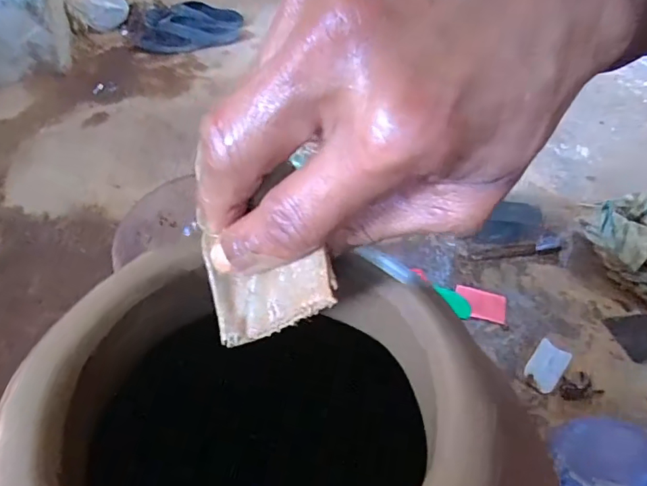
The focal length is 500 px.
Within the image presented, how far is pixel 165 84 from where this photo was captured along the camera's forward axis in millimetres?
1095

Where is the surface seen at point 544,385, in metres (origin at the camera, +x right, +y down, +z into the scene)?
(0.266, 0.171, 0.596)

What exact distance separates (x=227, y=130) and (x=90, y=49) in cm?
129.5

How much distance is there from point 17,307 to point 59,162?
1.022 feet

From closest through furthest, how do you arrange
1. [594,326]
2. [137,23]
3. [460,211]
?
1. [460,211]
2. [594,326]
3. [137,23]

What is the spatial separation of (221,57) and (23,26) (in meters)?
0.400

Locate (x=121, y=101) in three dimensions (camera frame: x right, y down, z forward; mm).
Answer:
(-414, -293, 1040)

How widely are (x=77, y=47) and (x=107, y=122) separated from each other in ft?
1.270

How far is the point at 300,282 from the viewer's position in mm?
165

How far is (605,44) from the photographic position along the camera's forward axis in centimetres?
15.7

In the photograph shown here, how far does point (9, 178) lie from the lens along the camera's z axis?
0.831m

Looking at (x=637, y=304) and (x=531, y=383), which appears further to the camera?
(x=637, y=304)

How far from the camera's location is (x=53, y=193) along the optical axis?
0.821m

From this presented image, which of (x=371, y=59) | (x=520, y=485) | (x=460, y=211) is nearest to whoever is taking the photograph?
(x=371, y=59)

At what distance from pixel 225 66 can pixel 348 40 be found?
1.139m

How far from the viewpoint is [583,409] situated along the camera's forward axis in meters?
0.574

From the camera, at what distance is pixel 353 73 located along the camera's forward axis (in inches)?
4.67

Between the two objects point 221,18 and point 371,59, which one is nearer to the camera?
point 371,59

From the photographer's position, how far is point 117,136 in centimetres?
95.5

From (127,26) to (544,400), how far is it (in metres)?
1.271

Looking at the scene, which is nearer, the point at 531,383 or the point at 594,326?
the point at 531,383

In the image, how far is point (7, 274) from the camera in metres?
0.705

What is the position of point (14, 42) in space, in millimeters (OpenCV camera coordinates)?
(-621, -404, 1026)
